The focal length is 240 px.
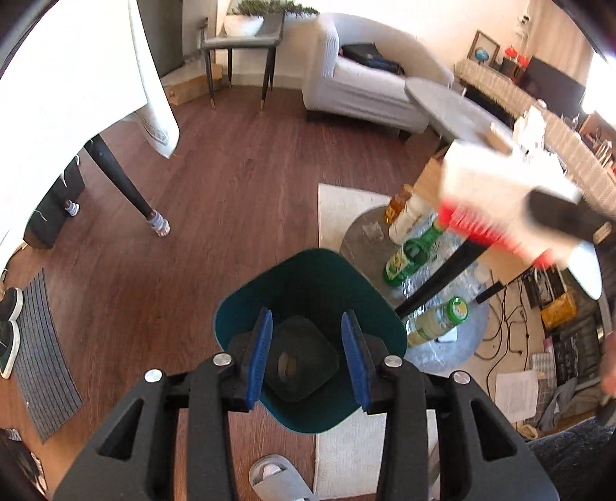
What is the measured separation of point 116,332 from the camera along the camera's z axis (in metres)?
0.476

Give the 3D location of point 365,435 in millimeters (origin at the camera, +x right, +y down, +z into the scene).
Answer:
(145, 442, 446)

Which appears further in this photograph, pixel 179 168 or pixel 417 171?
pixel 417 171

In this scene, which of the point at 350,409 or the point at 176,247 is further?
the point at 176,247

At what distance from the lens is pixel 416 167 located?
1.073 metres

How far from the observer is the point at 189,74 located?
1480 millimetres

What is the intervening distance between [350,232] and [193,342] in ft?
1.599

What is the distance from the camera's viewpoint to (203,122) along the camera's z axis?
1.031 m

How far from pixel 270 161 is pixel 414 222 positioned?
63.9 cm

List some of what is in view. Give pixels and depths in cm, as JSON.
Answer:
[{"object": "armchair", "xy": [366, 85], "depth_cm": 86.8}, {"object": "cardboard tape roll", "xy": [289, 364], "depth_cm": 51.4}, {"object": "white rug", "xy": [347, 208], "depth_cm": 82.4}, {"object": "dark green bin", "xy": [304, 285], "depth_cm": 45.3}]

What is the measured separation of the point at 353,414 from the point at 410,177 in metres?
1.012

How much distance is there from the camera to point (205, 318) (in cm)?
55.6

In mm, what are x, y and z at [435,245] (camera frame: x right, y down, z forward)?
(257, -20, 422)

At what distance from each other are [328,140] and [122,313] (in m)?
1.105

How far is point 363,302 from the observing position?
37.6cm

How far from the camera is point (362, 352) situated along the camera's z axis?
3.30 inches

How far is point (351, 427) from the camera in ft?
1.493

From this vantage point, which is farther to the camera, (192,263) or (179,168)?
(179,168)
